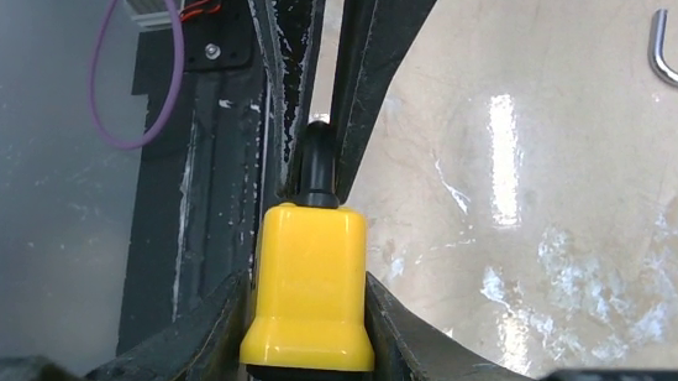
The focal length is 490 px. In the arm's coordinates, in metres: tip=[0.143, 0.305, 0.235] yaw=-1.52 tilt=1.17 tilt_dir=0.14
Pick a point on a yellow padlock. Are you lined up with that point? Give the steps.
Yellow padlock: pixel (308, 325)
Where the gripper would land, going straight down: (304, 280)
Error right in the picture ≈ 0.011 m
Error up in the picture ≈ -0.018 m
Picture right, in the arm's axes = (cos(yaw), sin(yaw)) = (cos(-1.52), sin(-1.52)) = (0.051, -0.999)
Picture up, in the arm's axes = (-sin(yaw), cos(yaw)) = (0.999, 0.051)
Move = error right · picture right + error up · picture up = 0.011 · (0.051, -0.999) + (-0.018) · (0.999, 0.051) = (-0.017, -0.012) m
New position = tip + move = (0.143, 0.305) + (-0.017, -0.012) = (0.126, 0.293) m
Length of the move = √((-0.017)² + (-0.012)²) = 0.021 m
Lined up (within 0.02 m)? 0.021 ≥ 0.02, so no
